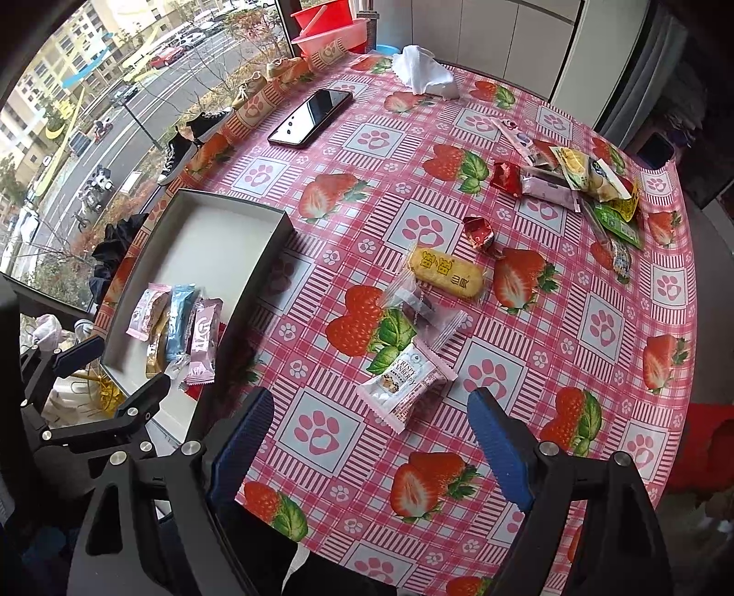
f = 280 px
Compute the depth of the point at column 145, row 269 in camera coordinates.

12.2 in.

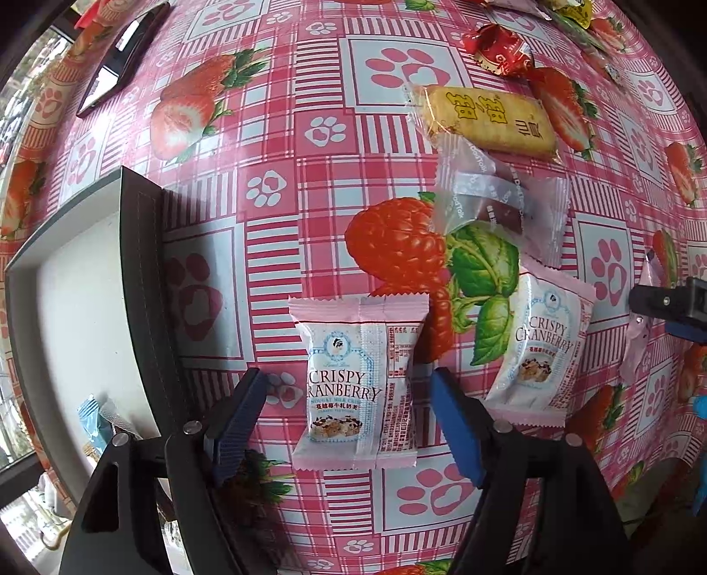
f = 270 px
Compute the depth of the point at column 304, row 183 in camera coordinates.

4.4 in.

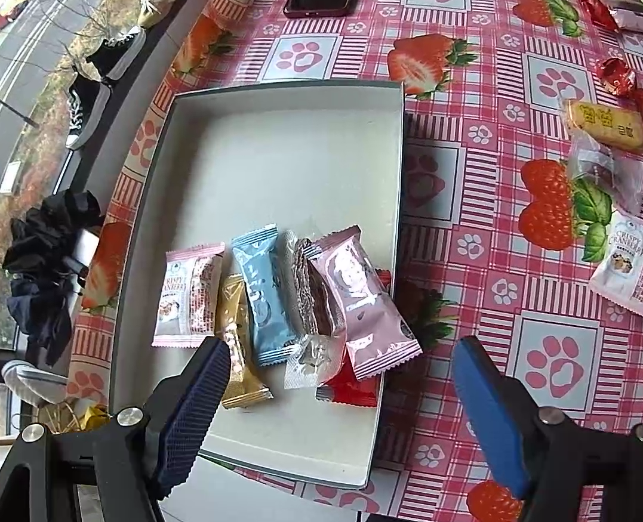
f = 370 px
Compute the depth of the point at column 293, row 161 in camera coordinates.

11.2 in.

